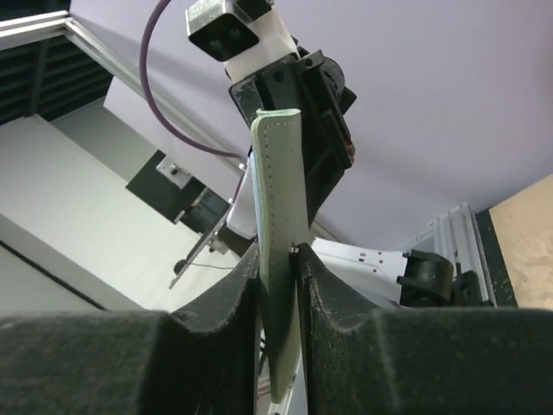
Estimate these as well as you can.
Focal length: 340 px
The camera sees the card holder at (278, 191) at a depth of 4.6 in.
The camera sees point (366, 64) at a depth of 24.5 in.
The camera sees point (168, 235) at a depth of 123.2 in.
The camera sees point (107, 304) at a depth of 109.0 in.
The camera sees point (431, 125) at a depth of 25.9 in.
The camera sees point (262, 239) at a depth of 4.5 in.
